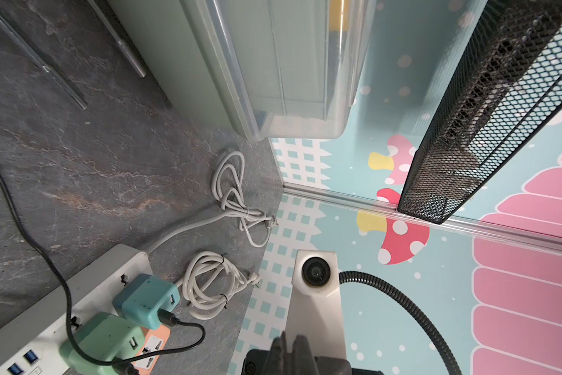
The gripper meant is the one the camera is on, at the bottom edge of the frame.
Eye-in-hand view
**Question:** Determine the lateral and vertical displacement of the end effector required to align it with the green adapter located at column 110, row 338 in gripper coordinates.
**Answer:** In the end effector's frame, pointing the fingers straight at the green adapter located at column 110, row 338 calls for a shift of 5.9 inches to the left and 3.6 inches down.

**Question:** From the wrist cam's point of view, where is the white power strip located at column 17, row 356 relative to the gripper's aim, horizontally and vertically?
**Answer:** In the plane normal to the approach direction, the tool must move to align with the white power strip located at column 17, row 356 by 7.5 inches to the left and 2.9 inches down.

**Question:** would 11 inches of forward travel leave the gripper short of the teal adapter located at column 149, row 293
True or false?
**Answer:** False

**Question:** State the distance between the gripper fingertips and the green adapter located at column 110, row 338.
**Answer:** Measured at the fingertips, my distance to the green adapter located at column 110, row 338 is 7.5 inches.

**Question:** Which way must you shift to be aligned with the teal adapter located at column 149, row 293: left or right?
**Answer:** To bring the tool in line with the teal adapter located at column 149, row 293, nudge it left.

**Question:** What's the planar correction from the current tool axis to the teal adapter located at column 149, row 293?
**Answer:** The alignment correction needed for the teal adapter located at column 149, row 293 in the gripper's frame is 5.5 inches to the left and 3.5 inches down.

